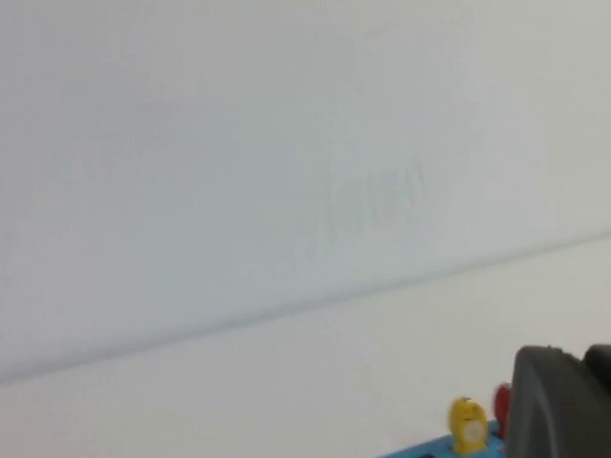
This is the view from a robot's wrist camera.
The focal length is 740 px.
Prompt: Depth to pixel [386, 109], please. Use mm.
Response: Roughly 821mm

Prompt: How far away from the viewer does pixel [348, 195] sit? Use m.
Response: Roughly 0.829m

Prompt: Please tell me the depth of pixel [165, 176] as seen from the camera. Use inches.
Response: Roughly 29.5in

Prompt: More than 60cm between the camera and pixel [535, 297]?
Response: Yes

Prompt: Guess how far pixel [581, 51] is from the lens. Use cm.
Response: Roughly 89.7cm

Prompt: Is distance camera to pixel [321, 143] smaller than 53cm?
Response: No

